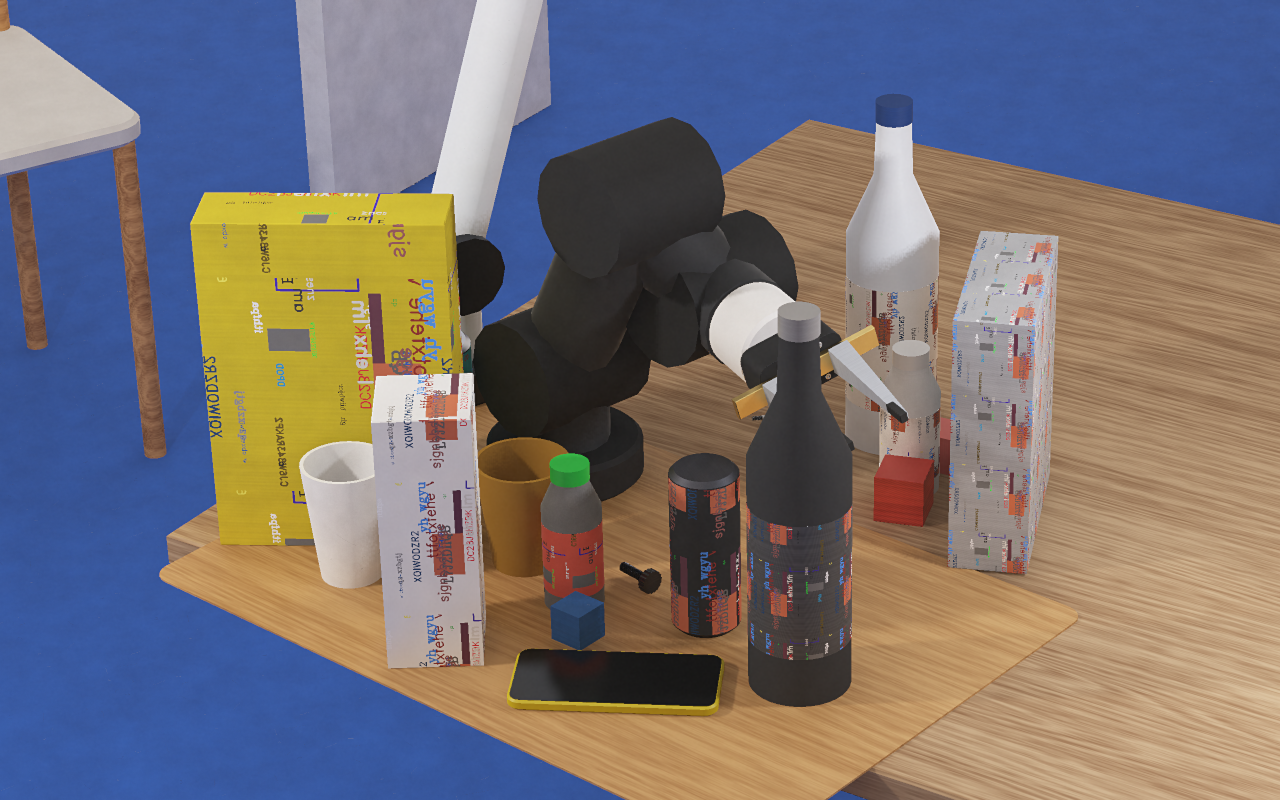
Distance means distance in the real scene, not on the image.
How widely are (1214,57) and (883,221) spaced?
2.817 metres

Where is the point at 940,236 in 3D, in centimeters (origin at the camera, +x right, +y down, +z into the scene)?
(28.4, -15.5, 313.8)

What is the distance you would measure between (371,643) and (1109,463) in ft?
2.115

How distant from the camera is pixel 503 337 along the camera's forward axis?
2.649m

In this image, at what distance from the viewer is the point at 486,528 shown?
101.84 inches

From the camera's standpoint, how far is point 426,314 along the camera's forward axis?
2.536 metres

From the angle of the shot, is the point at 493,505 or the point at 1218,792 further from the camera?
the point at 493,505

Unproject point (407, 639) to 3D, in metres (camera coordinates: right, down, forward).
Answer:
(-0.172, 0.177, 2.459)

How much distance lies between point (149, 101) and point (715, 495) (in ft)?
9.943

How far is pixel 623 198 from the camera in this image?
248.5 centimetres

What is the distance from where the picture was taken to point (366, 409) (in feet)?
8.455

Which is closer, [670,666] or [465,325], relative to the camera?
[670,666]

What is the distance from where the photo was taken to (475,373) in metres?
2.697

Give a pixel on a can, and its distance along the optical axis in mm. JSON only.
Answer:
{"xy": [705, 545], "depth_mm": 2458}

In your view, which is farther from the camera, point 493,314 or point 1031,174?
point 493,314

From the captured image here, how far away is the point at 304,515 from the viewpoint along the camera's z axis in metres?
2.625

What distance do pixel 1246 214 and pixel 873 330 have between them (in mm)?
2417

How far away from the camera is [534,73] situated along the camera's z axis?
5.176 meters

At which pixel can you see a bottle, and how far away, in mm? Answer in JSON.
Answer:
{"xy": [919, 404], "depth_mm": 2645}
